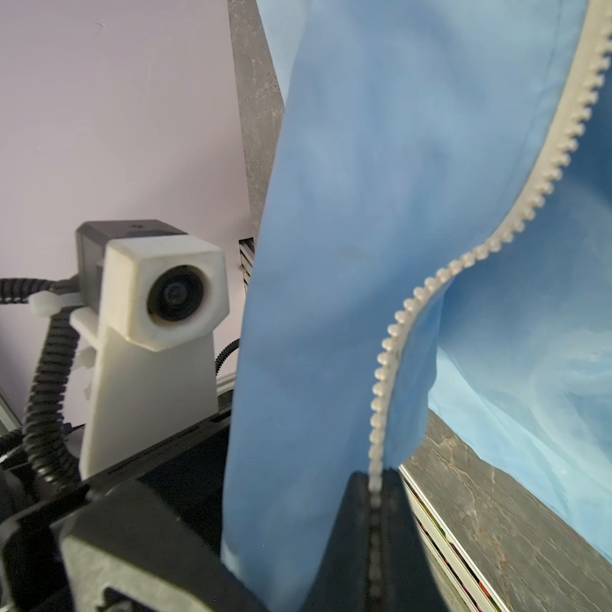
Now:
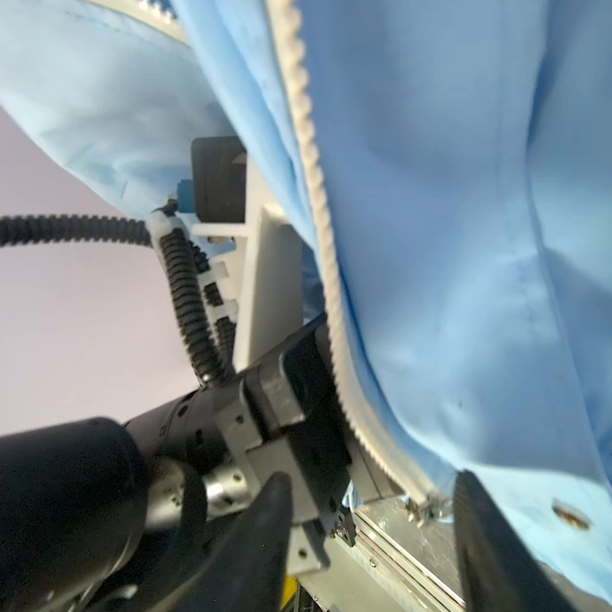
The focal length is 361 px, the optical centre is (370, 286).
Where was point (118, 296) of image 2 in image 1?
[186, 140]
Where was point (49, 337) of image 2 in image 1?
[108, 157]
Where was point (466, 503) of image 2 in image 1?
on the gripper
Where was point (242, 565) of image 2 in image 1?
on the gripper
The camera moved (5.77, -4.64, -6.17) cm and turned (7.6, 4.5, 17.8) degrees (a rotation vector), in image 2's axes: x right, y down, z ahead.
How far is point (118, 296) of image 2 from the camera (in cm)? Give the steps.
Match in image 1: (186, 140)
Lens distortion: small, but non-square pixels can throw off triangulation
Estimated depth: about 55.2 cm
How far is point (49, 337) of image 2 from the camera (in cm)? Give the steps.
Match in image 1: (108, 157)
Lens distortion: small, but non-square pixels can throw off triangulation
Estimated depth: about 50.3 cm
